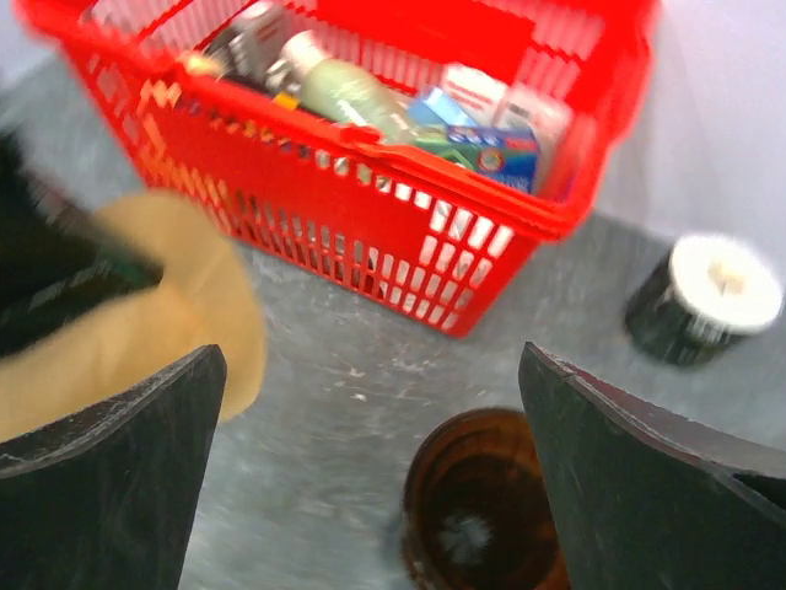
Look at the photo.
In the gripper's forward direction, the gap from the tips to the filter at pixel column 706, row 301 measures 20.6 centimetres.
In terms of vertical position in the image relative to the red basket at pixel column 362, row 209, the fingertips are further down.
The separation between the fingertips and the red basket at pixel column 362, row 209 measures 27.9 centimetres.
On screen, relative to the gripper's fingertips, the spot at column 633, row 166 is higher.
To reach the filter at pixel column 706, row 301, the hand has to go right.
